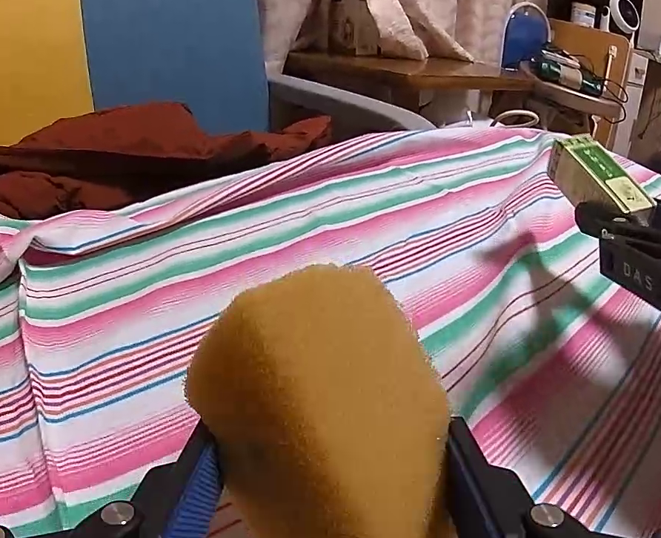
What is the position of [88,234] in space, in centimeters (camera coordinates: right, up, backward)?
(-16.1, 2.5, -27.4)

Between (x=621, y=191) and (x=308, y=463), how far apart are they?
0.778ft

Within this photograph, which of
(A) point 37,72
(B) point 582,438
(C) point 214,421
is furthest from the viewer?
(A) point 37,72

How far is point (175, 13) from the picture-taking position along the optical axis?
29.87 inches

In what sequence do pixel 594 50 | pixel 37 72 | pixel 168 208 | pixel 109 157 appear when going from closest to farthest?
pixel 168 208
pixel 109 157
pixel 37 72
pixel 594 50

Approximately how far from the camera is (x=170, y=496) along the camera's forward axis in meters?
0.08

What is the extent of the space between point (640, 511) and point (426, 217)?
0.847ft

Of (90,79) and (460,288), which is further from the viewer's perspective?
(90,79)

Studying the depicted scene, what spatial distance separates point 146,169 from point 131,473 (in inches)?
13.08

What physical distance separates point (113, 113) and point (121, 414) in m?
0.41

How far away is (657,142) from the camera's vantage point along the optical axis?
80.21 inches

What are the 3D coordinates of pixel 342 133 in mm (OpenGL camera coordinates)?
(21, 235, -770)

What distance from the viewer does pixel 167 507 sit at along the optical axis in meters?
0.07

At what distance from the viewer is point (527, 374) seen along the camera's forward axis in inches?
7.79

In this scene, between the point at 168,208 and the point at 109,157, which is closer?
the point at 168,208

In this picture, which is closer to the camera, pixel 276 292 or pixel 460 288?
pixel 276 292

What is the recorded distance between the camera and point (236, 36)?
0.84 m

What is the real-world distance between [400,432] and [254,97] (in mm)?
920

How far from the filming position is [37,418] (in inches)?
6.27

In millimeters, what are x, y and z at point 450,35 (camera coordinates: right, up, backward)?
(379, 752, -1293)

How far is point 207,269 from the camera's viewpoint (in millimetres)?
270

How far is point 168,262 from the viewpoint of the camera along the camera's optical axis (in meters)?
0.27

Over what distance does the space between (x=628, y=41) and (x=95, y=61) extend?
203.8cm
